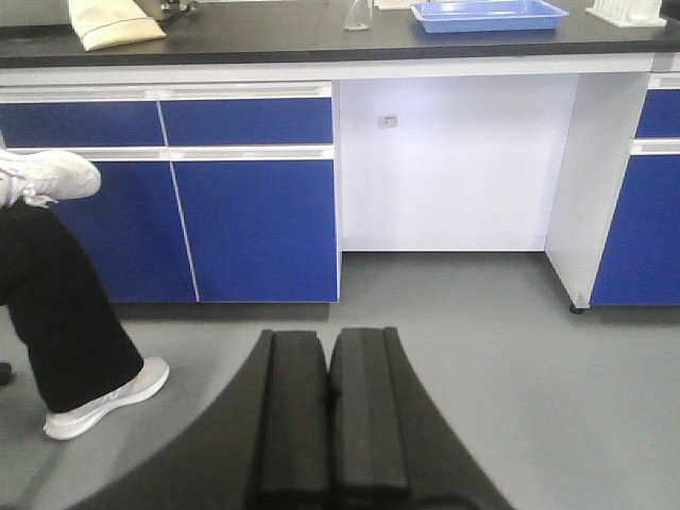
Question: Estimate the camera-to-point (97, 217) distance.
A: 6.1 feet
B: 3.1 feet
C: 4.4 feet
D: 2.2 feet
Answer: C

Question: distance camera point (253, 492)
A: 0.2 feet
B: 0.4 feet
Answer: A

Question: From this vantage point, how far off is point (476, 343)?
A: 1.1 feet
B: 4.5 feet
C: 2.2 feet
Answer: B

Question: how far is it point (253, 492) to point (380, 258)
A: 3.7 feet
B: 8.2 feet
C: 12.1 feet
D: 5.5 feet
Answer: D

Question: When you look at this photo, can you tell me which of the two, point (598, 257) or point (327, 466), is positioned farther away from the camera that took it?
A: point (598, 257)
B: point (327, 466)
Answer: A

